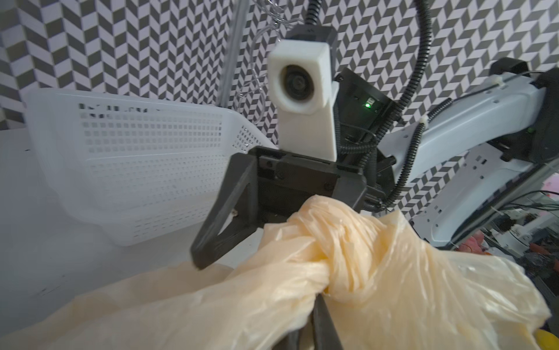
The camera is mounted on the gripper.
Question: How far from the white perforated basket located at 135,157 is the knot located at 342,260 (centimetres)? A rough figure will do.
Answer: 48

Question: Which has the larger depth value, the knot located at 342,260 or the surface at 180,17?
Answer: surface at 180,17

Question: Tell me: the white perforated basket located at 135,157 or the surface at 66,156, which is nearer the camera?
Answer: surface at 66,156

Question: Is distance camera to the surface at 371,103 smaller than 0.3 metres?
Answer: yes

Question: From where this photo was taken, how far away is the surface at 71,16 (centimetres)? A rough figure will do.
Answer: 34

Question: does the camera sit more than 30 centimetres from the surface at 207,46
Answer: yes

